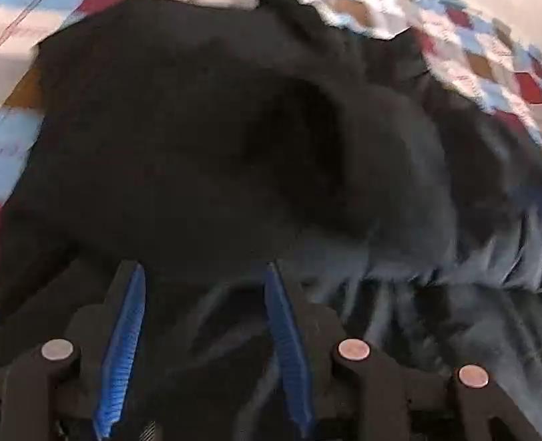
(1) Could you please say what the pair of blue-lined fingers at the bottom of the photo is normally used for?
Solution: Grasping and picking up objects
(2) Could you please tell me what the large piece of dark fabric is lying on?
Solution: A multicoloured patterned surface
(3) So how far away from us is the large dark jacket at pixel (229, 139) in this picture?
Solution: Approximately 9.2 inches
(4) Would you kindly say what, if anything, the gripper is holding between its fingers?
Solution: The gripper does not appear to be holding anything, as its fingers are open.
